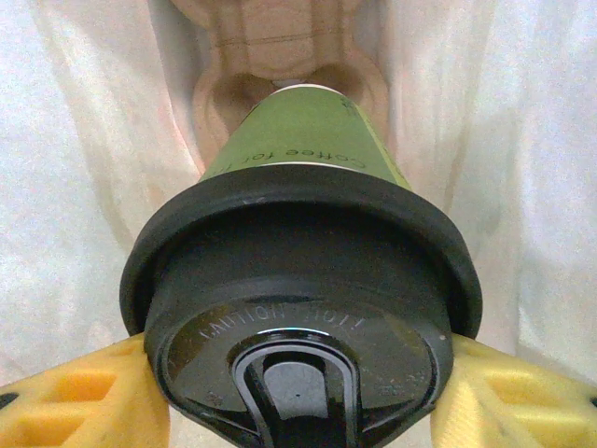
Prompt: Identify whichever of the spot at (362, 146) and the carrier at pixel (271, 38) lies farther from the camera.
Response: The carrier at pixel (271, 38) is the farther one.

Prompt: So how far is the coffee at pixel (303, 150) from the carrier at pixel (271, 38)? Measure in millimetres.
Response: Straight line: 126 mm.

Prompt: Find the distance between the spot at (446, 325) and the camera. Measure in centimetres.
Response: Roughly 7.0 cm.

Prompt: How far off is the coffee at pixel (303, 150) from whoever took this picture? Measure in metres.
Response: The depth is 0.086 m.

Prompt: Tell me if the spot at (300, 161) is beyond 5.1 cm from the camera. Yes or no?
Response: Yes

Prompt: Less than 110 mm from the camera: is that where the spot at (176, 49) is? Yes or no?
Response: No

